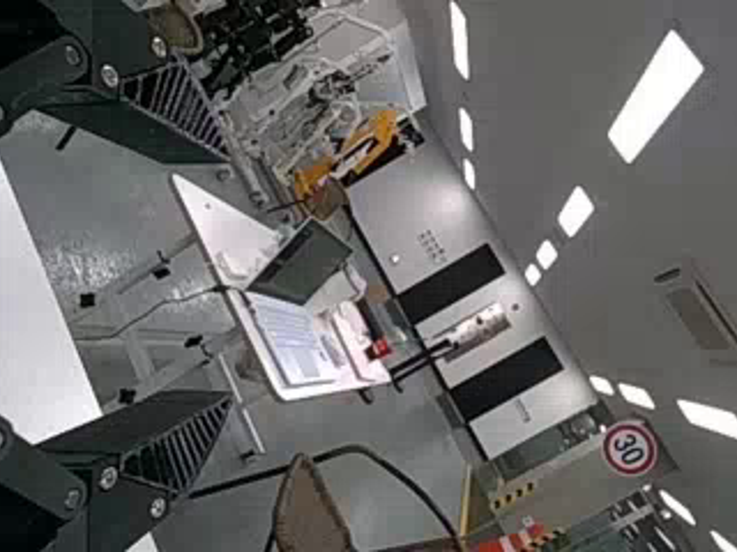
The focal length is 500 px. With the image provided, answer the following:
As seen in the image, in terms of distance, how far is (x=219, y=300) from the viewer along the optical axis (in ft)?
9.63

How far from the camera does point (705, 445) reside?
16.793ft

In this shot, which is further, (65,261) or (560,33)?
(560,33)

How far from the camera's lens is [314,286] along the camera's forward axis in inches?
56.89

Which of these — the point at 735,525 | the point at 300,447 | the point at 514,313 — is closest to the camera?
the point at 300,447

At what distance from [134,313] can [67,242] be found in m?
0.37

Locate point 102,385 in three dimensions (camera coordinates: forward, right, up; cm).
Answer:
(168.5, -86.1, -35.6)

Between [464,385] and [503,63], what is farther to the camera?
[464,385]

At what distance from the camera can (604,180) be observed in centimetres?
405.4

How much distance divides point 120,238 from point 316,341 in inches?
54.15

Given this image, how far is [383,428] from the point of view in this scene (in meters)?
4.79

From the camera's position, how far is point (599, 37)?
2994mm

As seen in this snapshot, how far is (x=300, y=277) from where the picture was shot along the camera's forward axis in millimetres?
1323

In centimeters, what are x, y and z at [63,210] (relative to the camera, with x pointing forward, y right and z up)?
(208.0, -121.6, 26.4)

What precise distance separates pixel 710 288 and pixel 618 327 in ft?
8.78

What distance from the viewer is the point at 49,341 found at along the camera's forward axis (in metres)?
0.49

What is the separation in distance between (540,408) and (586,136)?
6.64 meters

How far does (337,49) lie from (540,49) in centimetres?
273.9

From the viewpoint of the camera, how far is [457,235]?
9.12m

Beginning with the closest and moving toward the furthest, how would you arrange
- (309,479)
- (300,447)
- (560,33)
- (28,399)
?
(28,399)
(309,479)
(300,447)
(560,33)

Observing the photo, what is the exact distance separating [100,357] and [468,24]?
4817mm

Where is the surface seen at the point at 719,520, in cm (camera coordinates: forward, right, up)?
(608.1, 451.6, -316.2)

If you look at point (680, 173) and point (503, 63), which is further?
point (503, 63)
